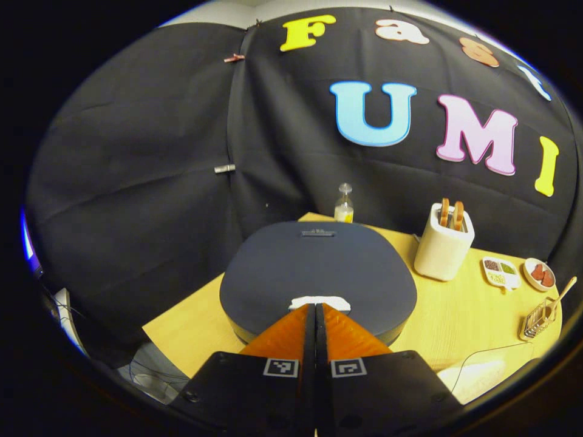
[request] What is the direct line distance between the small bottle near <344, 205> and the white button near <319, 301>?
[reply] 493 millimetres.
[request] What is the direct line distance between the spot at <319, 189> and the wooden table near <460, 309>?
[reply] 712 millimetres.
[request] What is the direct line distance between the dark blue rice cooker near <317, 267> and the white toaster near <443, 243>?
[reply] 350 millimetres.
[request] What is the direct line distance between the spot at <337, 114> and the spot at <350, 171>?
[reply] 268 millimetres.
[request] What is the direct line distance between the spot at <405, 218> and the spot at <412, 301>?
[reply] 639 millimetres.
